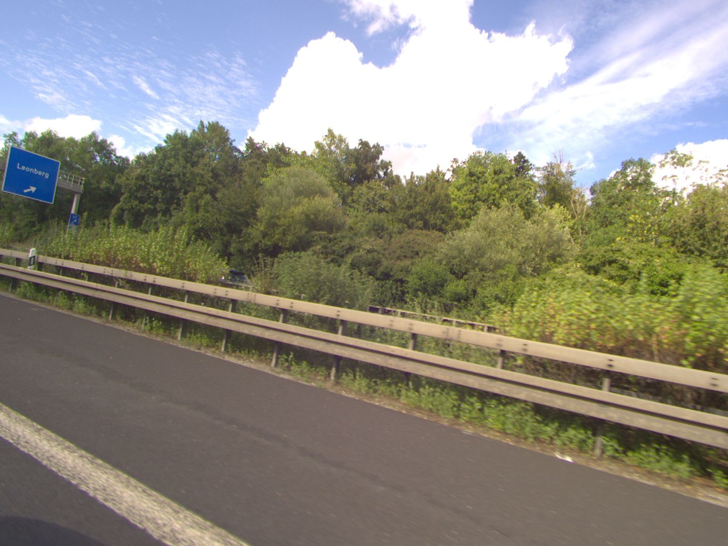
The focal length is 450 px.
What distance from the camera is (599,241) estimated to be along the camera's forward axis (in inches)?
1164

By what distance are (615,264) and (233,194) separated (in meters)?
26.3

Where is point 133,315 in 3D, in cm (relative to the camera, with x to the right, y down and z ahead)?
(-564, 100, 1114)

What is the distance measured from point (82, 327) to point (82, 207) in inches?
2167

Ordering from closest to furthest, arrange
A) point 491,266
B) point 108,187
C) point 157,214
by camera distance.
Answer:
point 491,266, point 157,214, point 108,187

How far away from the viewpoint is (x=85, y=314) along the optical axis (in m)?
11.1

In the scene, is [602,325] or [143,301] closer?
[602,325]

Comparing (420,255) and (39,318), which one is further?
(420,255)

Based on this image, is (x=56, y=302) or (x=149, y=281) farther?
(x=56, y=302)

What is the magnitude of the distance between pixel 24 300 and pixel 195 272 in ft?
17.1

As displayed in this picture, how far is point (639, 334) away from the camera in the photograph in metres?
5.66

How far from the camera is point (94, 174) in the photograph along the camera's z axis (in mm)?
53793

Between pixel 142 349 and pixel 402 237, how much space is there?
28077 millimetres

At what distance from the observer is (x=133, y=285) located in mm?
10805

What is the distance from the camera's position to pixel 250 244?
3428 centimetres

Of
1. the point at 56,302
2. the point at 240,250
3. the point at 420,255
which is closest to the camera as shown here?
the point at 56,302

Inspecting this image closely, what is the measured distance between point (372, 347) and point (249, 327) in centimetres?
258

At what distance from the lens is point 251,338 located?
9.25 m

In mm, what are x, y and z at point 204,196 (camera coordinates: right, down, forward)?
(-13603, -6273, 38944)

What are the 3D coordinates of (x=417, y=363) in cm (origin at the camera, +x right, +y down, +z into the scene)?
(76, 124, 635)

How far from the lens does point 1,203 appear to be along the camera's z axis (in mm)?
61955

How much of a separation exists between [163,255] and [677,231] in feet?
94.1

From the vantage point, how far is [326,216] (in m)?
33.4
